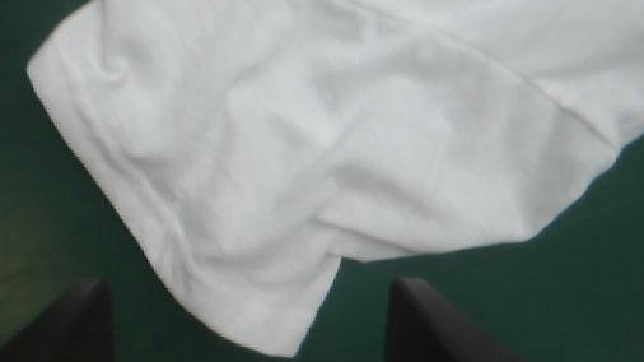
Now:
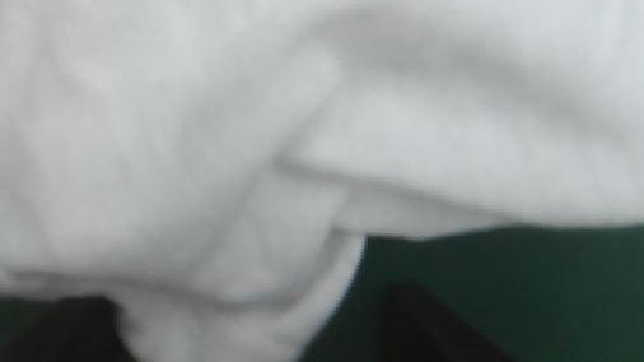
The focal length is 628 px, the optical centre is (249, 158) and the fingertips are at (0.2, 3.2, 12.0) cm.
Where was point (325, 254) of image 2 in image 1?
[323, 263]
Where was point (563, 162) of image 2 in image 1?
[419, 228]
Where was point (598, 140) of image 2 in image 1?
[432, 217]
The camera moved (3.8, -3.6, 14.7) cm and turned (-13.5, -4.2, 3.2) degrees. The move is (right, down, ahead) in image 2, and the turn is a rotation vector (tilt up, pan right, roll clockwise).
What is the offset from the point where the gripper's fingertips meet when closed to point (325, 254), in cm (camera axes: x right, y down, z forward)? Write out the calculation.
Match in image 1: (323, 263)
Lens distortion: small
With the camera's turn undone = (323, 263) rotated by (13.5, 4.2, -3.2) degrees = (371, 109)
Shift in y = 109 − 254 = -145 px
Pixels from centre = 109 − 158 = -49 px
Depth = (focal length × move down − pixels from centre × move ahead) ÷ shift = (628 × (-3.6) − (-49) × 14.7) ÷ (-145) = (-2260.8 − (-720.3)) ÷ (-145) = -1540.5 ÷ (-145) = 10.6 cm
Right of the camera = (x − centre x) × depth ÷ focal length = (325 − 249) × 10.6 ÷ 628 = 1.3 cm
Down from the camera = (y − centre y) × depth ÷ focal length = (254 − 158) × 10.6 ÷ 628 = 1.6 cm
From the fingertips = (right, down, depth) − fingertips = (1.3, 1.6, 10.6) − (0.2, 3.2, 12.0) = (1.1, -1.6, -1.4) cm
Between the fingers? no
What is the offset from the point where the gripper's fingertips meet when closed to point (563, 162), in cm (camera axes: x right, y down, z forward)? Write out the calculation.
Match in image 1: (419, 228)
Lens distortion: small
With the camera's turn undone = (419, 228) rotated by (13.5, 4.2, -3.2) degrees = (470, 68)
Shift in y = 68 − 162 = -94 px
Pixels from centre = 68 − 158 = -90 px
Depth = (focal length × move down − pixels from centre × move ahead) ÷ shift = (628 × (-3.6) − (-90) × 14.7) ÷ (-94) = (-2260.8 − (-1323)) ÷ (-94) = -937.8 ÷ (-94) = 10.0 cm
Right of the camera = (x − centre x) × depth ÷ focal length = (563 − 249) × 10.0 ÷ 628 = 5.0 cm
Down from the camera = (y − centre y) × depth ÷ focal length = (162 − 158) × 10.0 ÷ 628 = 0.1 cm
From the fingertips = (right, down, depth) − fingertips = (5.0, 0.1, 10.0) − (0.2, 3.2, 12.0) = (4.8, -3.1, -2.0) cm
Between the fingers? no
